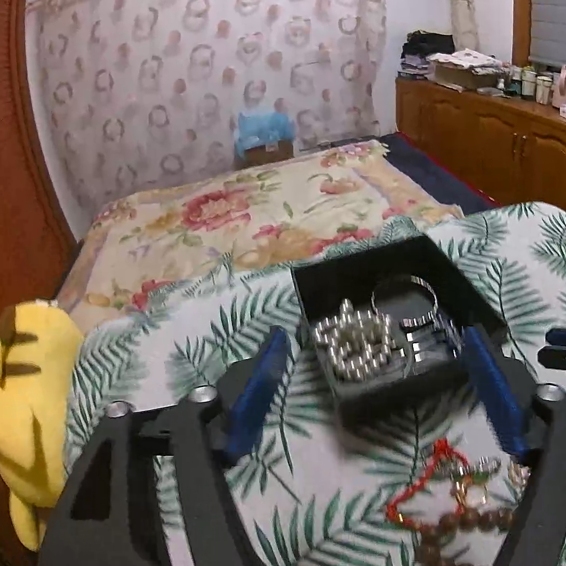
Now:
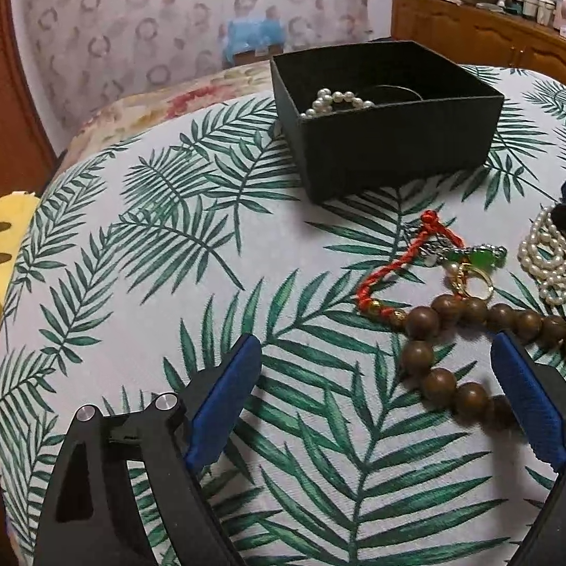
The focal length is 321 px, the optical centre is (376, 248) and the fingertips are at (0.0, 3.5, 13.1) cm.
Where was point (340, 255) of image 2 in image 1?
[372, 476]
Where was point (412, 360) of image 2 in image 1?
[425, 556]
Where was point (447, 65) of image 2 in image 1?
[454, 272]
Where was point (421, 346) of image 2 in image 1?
[431, 547]
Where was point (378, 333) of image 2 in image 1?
[402, 533]
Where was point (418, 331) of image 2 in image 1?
[430, 538]
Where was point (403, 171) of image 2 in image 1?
[419, 393]
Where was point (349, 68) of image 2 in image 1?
[366, 269]
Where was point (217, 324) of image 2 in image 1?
[285, 528]
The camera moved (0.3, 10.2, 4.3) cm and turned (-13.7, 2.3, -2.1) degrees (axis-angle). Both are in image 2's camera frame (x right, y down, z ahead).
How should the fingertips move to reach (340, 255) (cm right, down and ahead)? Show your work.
In image 1: (372, 476)
Lens distortion: too large to triangulate
Depth ~ 16.1 cm
Right of the camera = (x - centre x) * depth / focal length = (340 - 376) * 16.1 / 321 = -1.8 cm
Down from the camera = (y - centre y) * depth / focal length = (255 - 248) * 16.1 / 321 = 0.4 cm
From the fingertips = (right, down, depth) - fingertips = (-1.8, 0.4, 16.1) - (0.0, 3.5, 13.1) = (-1.8, -3.1, 3.0) cm
Is that point where the fingertips would close? no
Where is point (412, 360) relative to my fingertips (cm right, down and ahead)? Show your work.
In image 1: (425, 556)
Lens distortion: too large to triangulate
Depth ~ 11.6 cm
Right of the camera ~ 1.4 cm
Down from the camera ~ 4.2 cm
From the fingertips = (right, down, depth) - fingertips = (1.4, 4.2, 11.6) - (0.0, 3.5, 13.1) = (1.4, 0.7, -1.5) cm
Is that point where the fingertips would close? yes
